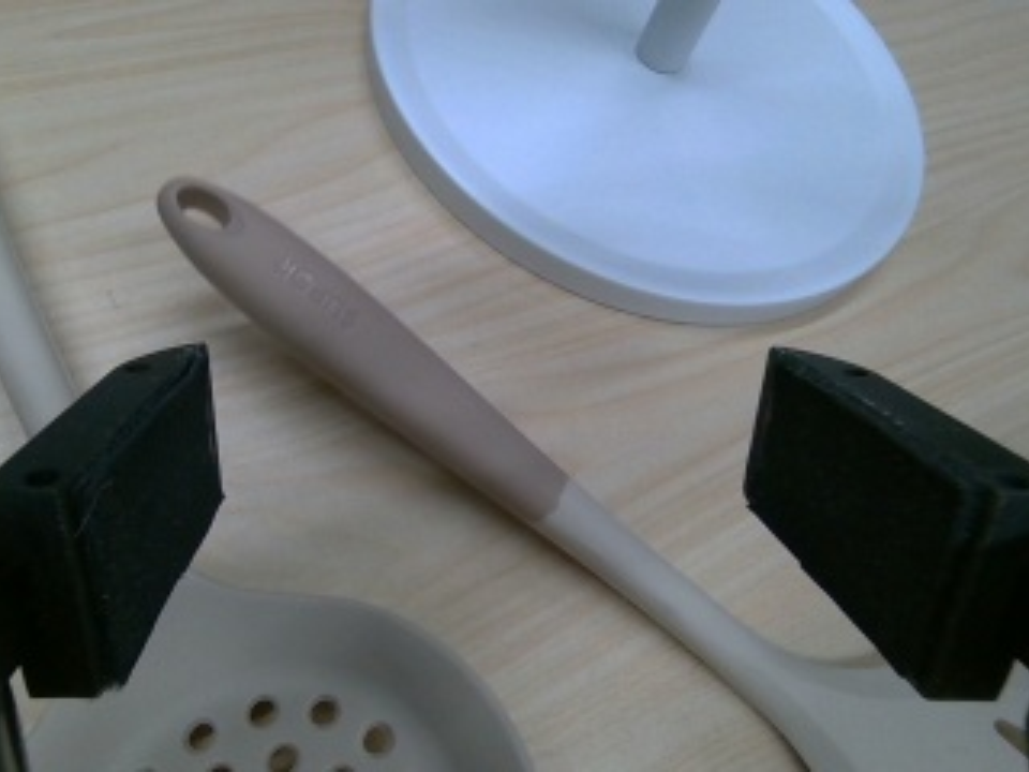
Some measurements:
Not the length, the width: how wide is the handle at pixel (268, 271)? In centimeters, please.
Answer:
approx. 2.1 cm
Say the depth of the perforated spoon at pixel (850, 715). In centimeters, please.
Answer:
approx. 16.5 cm
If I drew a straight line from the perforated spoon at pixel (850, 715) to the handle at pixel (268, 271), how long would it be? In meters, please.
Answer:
approx. 0.173 m
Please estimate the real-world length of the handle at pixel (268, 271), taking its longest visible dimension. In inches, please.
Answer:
approx. 4.7 in
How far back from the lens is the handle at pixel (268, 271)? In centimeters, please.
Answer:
approx. 16.0 cm
